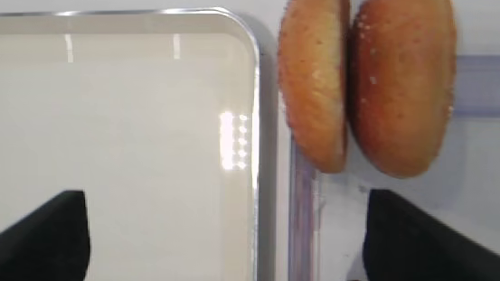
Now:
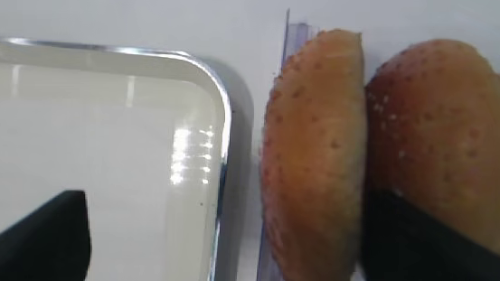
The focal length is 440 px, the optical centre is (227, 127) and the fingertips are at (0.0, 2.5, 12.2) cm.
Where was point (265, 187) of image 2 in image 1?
[280, 84]
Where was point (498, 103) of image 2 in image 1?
[435, 5]
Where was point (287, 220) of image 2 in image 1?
[295, 98]
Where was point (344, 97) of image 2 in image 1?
[326, 11]
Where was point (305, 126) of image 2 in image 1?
[300, 34]
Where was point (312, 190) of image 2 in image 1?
[307, 73]
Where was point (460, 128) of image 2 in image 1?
[409, 25]
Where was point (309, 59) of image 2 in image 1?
out of view
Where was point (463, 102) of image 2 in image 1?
[411, 8]
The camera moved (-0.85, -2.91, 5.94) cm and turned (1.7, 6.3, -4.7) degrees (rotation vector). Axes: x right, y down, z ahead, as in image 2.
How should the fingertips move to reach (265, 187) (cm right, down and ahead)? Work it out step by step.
In image 1: (280, 84)
Lens distortion: small
Without the rotation = (280, 84) rotated by (-1.7, -6.3, 4.7) degrees = (234, 100)
Shift in y = 100 - 187 = -87 px
Pixels from centre = 100 - 127 = -27 px
Depth = (focal length * move down - pixels from centre * move ahead) / shift = (440 * (-2.91) - (-27) * 5.94) / (-87) = (-1280.4 - (-160.38)) / (-87) = -1120.02 / (-87) = 12.9 cm
Right of the camera = (x - centre x) * depth / focal length = (265 - 227) * 12.9 / 440 = 1.1 cm
Down from the camera = (y - centre y) * depth / focal length = (187 - 127) * 12.9 / 440 = 1.8 cm
Offset = (right, down, depth) - fingertips = (1.1, 1.8, 12.9) - (0.0, 2.5, 12.2) = (1.1, -0.7, 0.7) cm
Would the fingertips close on that exact spot? maybe
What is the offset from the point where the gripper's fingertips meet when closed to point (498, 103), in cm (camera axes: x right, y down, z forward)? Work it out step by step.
In image 1: (435, 5)
Lens distortion: small
Without the rotation = (435, 5) rotated by (-1.7, -6.3, 4.7) degrees = (385, 39)
Shift in x = 385 - 498 = -113 px
Pixels from centre = 385 - 227 = 158 px
Depth = (focal length * move right - pixels from centre * move ahead) / shift = (440 * (-0.85) - 158 * 5.94) / (-113) = (-374 - 938.52) / (-113) = -1312.52 / (-113) = 11.6 cm
Right of the camera = (x - centre x) * depth / focal length = (498 - 227) * 11.6 / 440 = 7.1 cm
Down from the camera = (y - centre y) * depth / focal length = (103 - 127) * 11.6 / 440 = -0.6 cm
Offset = (right, down, depth) - fingertips = (7.1, -0.6, 11.6) - (0.0, 2.5, 12.2) = (7.1, -3.1, -0.6) cm
Would the fingertips close on that exact spot? no
